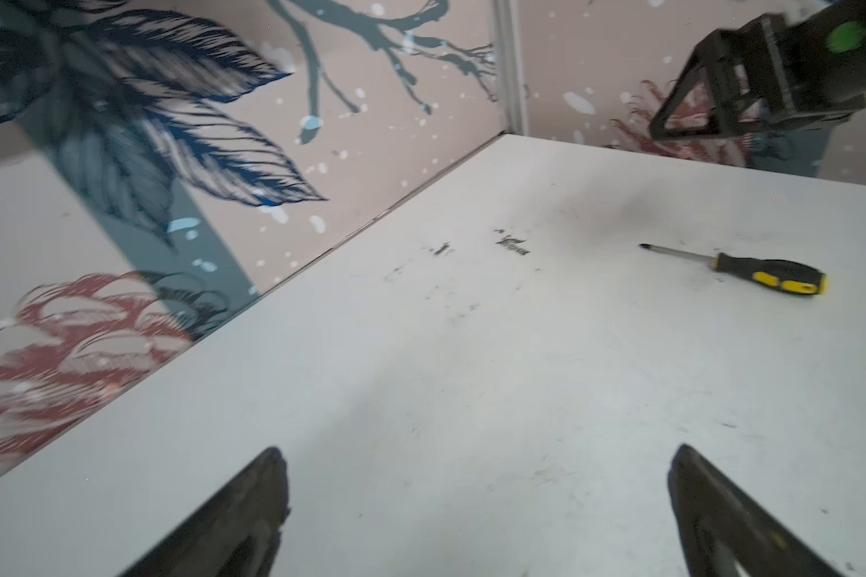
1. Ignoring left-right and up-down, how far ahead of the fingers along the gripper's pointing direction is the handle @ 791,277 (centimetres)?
Around 22.6 cm to go.
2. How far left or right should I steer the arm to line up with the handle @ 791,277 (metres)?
About 0.286 m to the right, I think.
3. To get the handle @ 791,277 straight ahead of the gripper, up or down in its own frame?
Move down.
